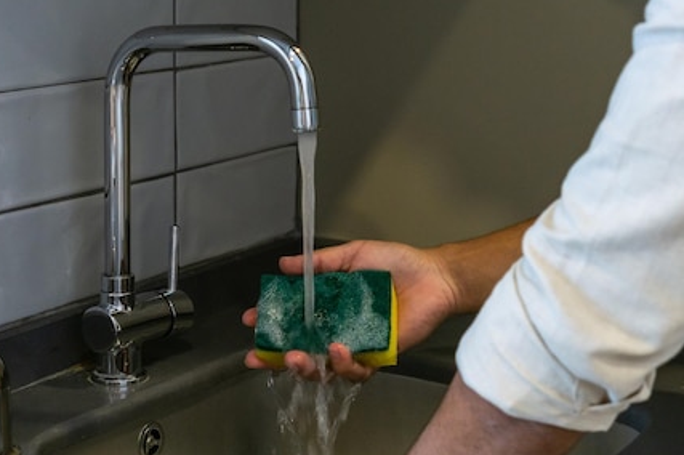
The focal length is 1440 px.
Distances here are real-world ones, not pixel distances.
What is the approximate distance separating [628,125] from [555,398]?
181mm

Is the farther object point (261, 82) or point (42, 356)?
point (261, 82)

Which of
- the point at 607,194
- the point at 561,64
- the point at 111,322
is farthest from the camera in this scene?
the point at 561,64

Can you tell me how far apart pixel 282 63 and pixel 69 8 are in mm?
238

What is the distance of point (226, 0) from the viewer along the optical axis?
4.85 feet

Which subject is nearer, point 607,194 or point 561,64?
point 607,194

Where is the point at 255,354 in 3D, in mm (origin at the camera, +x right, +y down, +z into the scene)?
(-73, 107, 1212)

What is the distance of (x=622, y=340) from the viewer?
0.85 metres

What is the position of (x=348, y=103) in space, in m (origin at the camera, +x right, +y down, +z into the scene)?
(0.01, -0.14, 1.60)

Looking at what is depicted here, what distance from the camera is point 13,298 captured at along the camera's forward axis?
1.26 metres

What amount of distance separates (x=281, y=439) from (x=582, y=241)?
650mm

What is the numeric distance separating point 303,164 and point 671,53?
0.41m

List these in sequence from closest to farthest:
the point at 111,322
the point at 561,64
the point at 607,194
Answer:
the point at 607,194 < the point at 111,322 < the point at 561,64

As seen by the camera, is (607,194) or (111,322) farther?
(111,322)

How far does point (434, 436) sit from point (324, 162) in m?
0.69

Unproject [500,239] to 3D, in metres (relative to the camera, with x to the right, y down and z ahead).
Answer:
(0.14, 0.01, 1.30)

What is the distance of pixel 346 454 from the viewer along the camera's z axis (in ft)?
4.78

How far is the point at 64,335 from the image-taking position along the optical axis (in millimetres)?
1300

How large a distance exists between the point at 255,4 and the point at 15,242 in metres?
0.42

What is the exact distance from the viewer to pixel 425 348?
1.45 meters

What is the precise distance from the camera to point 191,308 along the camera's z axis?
1.31 metres

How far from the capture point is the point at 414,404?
56.5 inches

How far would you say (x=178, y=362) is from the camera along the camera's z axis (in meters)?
1.35
